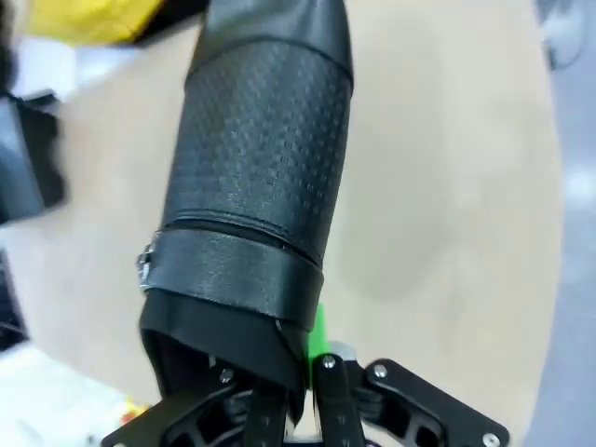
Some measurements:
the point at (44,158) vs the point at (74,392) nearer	The point at (44,158).
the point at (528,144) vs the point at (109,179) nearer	The point at (528,144).
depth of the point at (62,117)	500 millimeters.
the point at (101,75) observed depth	444 millimeters.
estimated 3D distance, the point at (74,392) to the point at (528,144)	1180 millimeters.
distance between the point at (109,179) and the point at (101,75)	174 millimeters.
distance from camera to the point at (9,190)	506 millimeters.
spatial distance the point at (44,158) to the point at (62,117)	91 millimeters.
